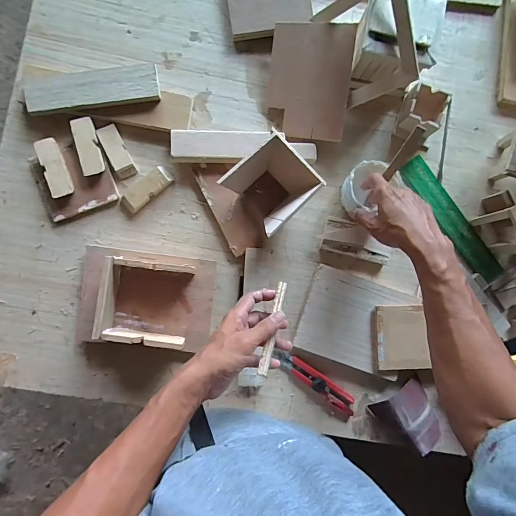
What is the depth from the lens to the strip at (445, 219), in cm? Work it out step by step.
Opposite edges: (407, 162), (493, 280)
Physical span across the line of sight ≈ 25.6 cm
Span in the image = √((493 − 407)² + (280 − 162)²) = 146 px
Focal length ≈ 340 px
Distance from the camera = focal length × physical span / span in the image = 340 × 25.6 / 146 = 59.6 cm
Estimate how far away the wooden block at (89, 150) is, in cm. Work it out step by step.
Opposite edges: (79, 118), (95, 175)
Physical span across the line of sight ≈ 9.4 cm
Span in the image = √((95 − 79)² + (175 − 118)²) = 59 px
Distance from the camera = focal length × physical span / span in the image = 340 × 9.4 / 59 = 54.2 cm
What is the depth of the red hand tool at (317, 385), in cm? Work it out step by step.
Opposite edges: (274, 351), (353, 410)
Physical span across the line of sight ≈ 16.0 cm
Span in the image = √((353 − 274)² + (410 − 351)²) = 99 px
Distance from the camera = focal length × physical span / span in the image = 340 × 16.0 / 99 = 54.9 cm
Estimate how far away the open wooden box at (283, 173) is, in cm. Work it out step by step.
Opposite edges: (265, 236), (325, 182)
Physical span across the line of sight ≈ 12.6 cm
Span in the image = √((325 − 265)² + (236 − 182)²) = 81 px
Distance from the camera = focal length × physical span / span in the image = 340 × 12.6 / 81 = 52.9 cm
